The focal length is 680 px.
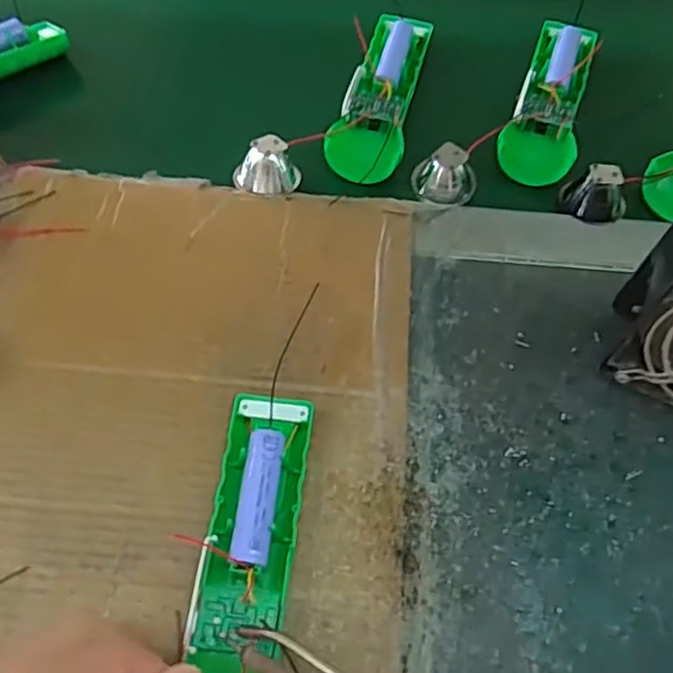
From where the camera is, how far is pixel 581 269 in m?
0.417

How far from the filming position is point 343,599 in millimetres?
329

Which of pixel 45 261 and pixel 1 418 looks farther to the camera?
pixel 45 261

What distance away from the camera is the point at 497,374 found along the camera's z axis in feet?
1.275

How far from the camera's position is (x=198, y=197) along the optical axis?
16.51 inches

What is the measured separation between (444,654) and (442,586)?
31 millimetres

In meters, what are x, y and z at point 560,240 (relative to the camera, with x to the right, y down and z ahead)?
(0.138, -0.059, 0.417)

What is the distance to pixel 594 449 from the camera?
0.369 meters

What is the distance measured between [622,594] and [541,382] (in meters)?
0.116

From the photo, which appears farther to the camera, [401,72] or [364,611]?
[401,72]

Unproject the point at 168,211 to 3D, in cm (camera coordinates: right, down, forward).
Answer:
(-10.3, -7.7, 41.5)

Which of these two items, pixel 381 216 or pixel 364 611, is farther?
pixel 381 216

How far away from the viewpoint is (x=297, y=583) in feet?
1.081

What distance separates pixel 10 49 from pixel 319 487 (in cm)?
35.5

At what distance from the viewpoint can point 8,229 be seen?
0.404 m

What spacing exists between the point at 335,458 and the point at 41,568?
153 millimetres

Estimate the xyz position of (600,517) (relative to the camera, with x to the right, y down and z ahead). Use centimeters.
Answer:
(13.8, 9.5, 35.5)

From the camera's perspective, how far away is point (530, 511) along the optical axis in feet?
1.166

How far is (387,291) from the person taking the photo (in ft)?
1.314

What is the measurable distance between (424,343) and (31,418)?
22.1 cm

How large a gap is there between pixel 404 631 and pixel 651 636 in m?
0.122

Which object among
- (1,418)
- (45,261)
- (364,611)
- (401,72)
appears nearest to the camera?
(364,611)

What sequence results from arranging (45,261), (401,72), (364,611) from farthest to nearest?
(401,72) → (45,261) → (364,611)
